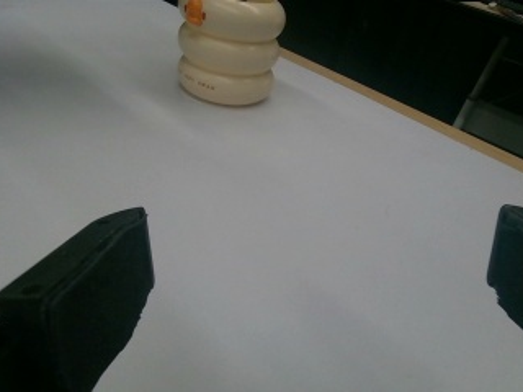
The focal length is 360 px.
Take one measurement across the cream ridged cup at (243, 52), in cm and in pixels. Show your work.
True size: about 9.3 cm
Opposite edges: (183, 52), (278, 52)
Apparent size = 278 - 183 = 95 px
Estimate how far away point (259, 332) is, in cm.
17.8
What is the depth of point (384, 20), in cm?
163.1
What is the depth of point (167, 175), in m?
0.260
